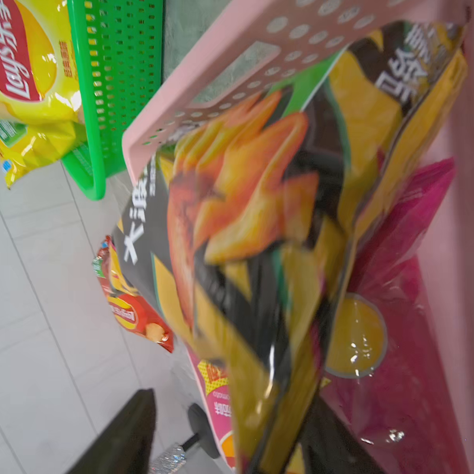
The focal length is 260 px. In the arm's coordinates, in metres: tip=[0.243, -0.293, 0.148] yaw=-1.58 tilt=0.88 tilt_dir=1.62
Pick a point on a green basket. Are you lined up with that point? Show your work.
Green basket: at (117, 28)
Spot straight below the gripper: (383, 264)
Gap right in the picture ~ -0.231 m
Gap up in the picture ~ 0.132 m
Picture right, in the arm's axes = (cos(yaw), sin(yaw)) = (cos(-1.58), sin(-1.58)) = (-0.009, -1.000)
Picture up, in the arm's axes = (-sin(yaw), cos(yaw)) = (1.000, -0.009)
Move = gap right * picture right + gap up * picture up = -0.231 * (-0.009, -1.000) + 0.132 * (1.000, -0.009) = (0.134, 0.230) m
New position = tip + move = (0.243, -0.293) + (0.134, 0.230) = (0.377, -0.063) m
Distance to move = sqrt(0.134**2 + 0.230**2) = 0.266 m
Lined up (within 0.02 m)? 0.266 >= 0.02, so no
